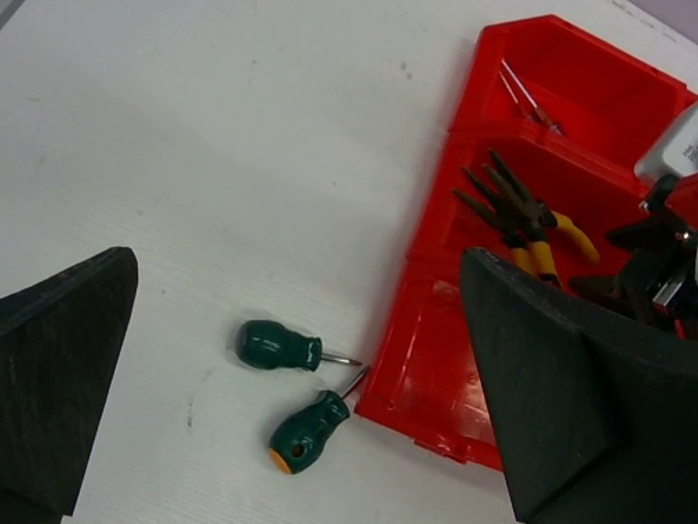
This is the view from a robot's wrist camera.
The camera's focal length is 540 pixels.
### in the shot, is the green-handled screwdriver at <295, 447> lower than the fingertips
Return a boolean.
True.

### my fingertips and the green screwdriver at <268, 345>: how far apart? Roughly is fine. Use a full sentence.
The Euclidean distance from the gripper fingertips to the green screwdriver at <268, 345> is 23 cm.

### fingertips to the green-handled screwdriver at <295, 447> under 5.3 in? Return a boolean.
False

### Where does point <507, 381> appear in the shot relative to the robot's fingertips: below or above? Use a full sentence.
In the shot, point <507, 381> is below the robot's fingertips.

